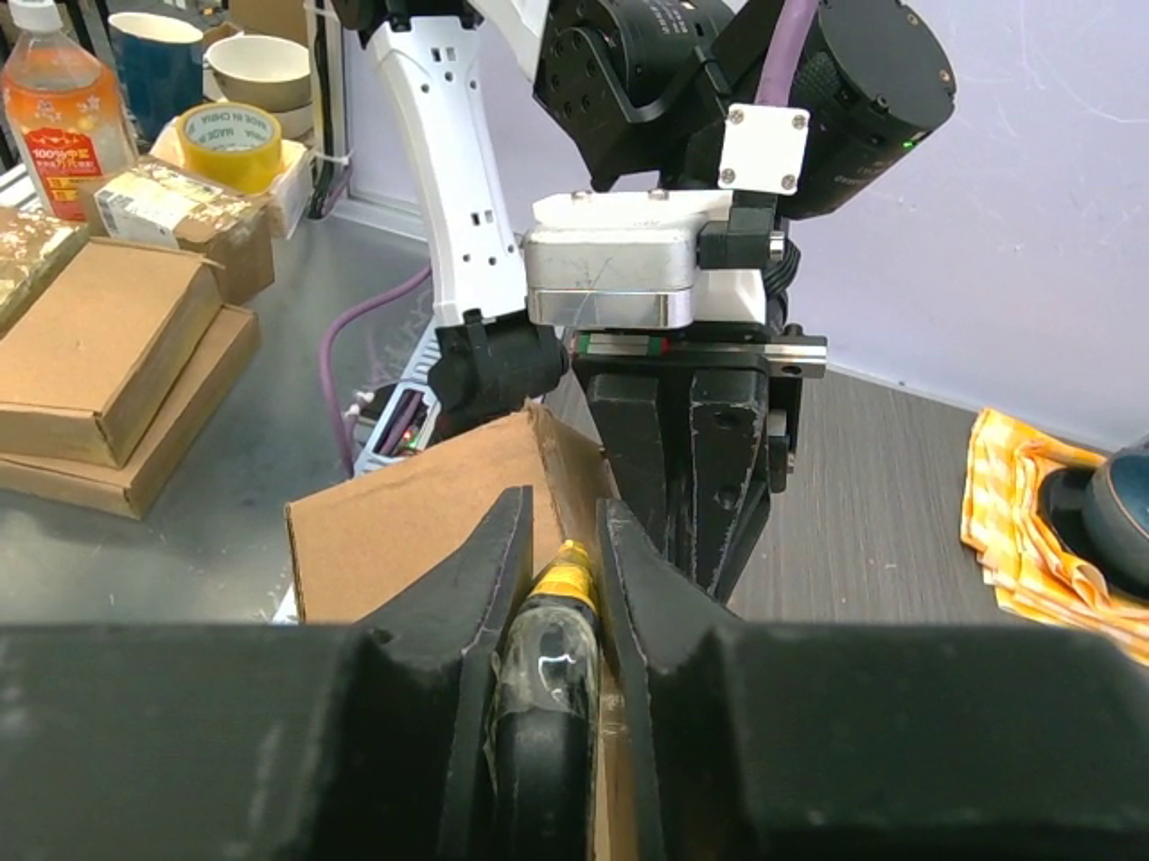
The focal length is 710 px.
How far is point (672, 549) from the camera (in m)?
0.252
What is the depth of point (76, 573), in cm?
46.6
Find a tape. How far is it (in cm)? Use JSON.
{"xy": [228, 142], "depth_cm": 67.0}
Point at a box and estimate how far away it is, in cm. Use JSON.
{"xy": [94, 357], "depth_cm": 47.7}
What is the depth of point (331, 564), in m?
0.249
